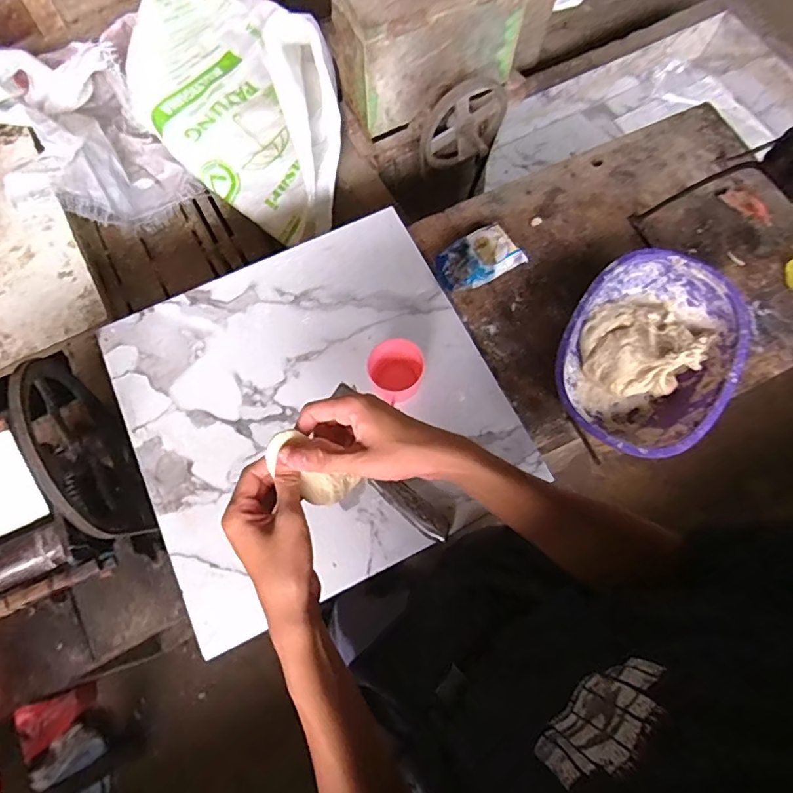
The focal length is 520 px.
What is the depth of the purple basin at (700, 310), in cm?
73.6
